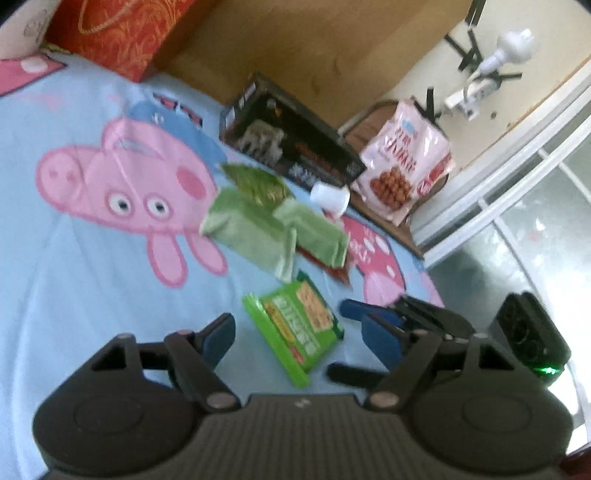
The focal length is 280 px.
[INFO] depth offset the bright green cracker pack @ (295, 325) relative to the Peppa Pig sheet @ (74, 280): 7.8 cm.
[INFO] depth to the dark green pack @ (258, 182): 28.3 cm.
[INFO] the pink snack bag @ (402, 166) → the bright green cracker pack @ (295, 325) length: 45.8 cm.
[INFO] the small white cup @ (330, 197) / the black carton @ (291, 144) distance: 9.0 cm.
[INFO] the pink snack bag @ (402, 166) depth: 52.1 cm.
